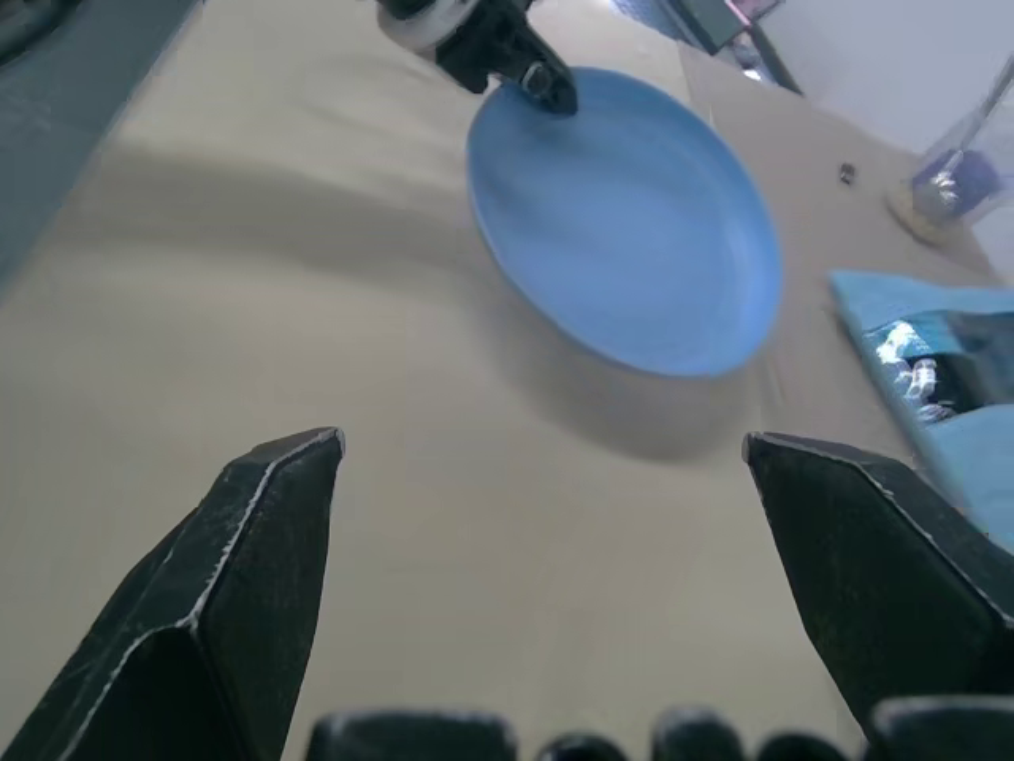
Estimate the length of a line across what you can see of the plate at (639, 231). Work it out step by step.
Physical size ≈ 20.3 cm
Endpoints: (492, 93), (760, 345)
Size in the image = √((760 − 492)² + (345 − 93)²) = 368 px
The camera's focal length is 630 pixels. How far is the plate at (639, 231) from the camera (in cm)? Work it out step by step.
Depth = focal length × physical size / size in the image = 630 × 20.3 / 368 = 34.8 cm
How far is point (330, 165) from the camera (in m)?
0.344
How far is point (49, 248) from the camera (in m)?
0.257
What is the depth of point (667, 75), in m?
0.595
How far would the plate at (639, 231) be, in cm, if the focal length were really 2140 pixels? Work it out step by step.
Depth = focal length × physical size / size in the image = 2140 × 20.3 / 368 = 118.0 cm
